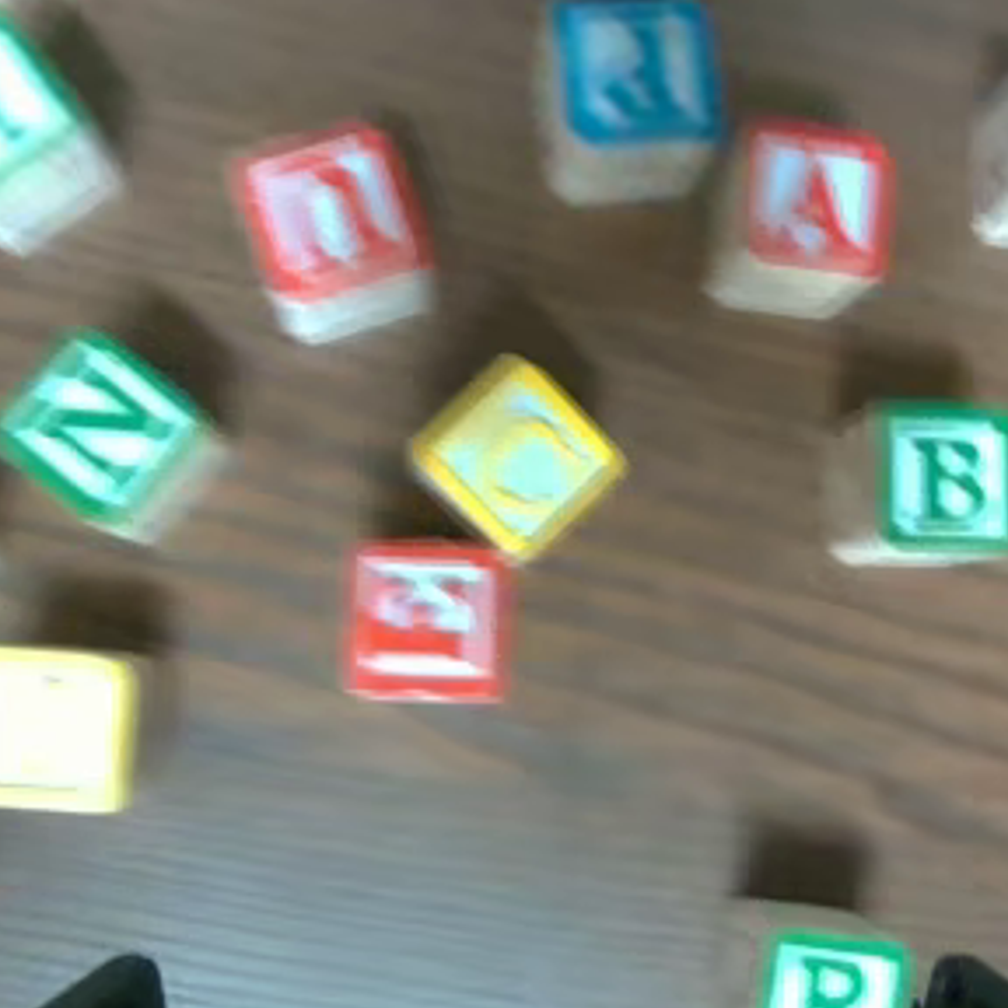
If the photo is cropped starting at the lower edge, would the wooden block at (x=519, y=463) be removed before the red-edged block at (x=428, y=631)?
1. no 2. yes
1. no
With the origin at the green-framed cube at (x=110, y=432) and x increasing to the right in the image, is the wooden block at (x=519, y=463)'s x coordinate positive or negative?
1. negative 2. positive
2. positive
After the wrist spins the camera half a turn around its viewing axis, where would the red-edged block at (x=428, y=631) be relative to the green-framed cube at (x=110, y=432): left or right?
1. left 2. right
1. left
